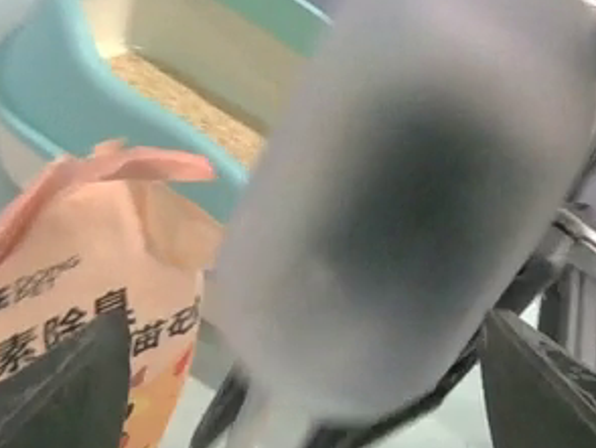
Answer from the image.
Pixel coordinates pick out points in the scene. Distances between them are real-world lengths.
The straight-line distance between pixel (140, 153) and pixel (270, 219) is 20 cm.
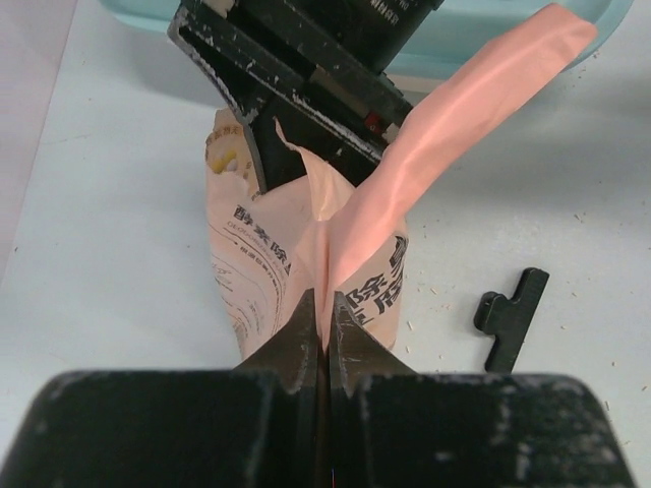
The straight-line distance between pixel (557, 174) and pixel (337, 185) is 30 cm.
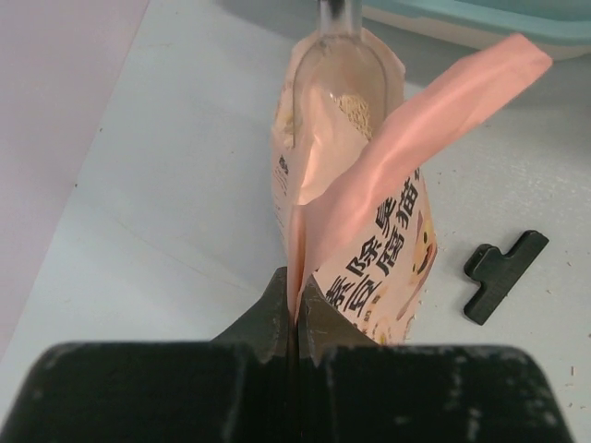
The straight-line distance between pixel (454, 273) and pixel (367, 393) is 36 cm.
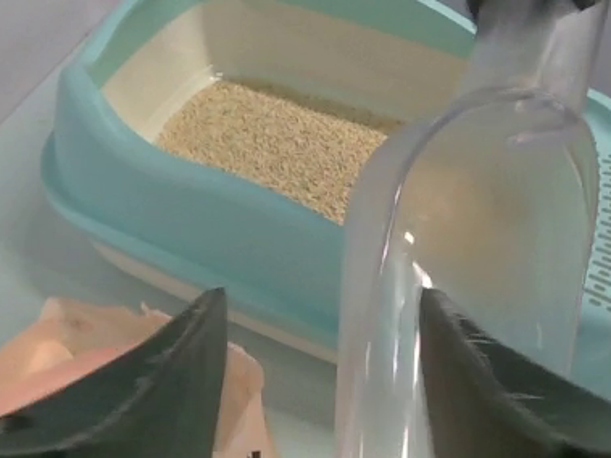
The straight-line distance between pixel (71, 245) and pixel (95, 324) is 27 cm.
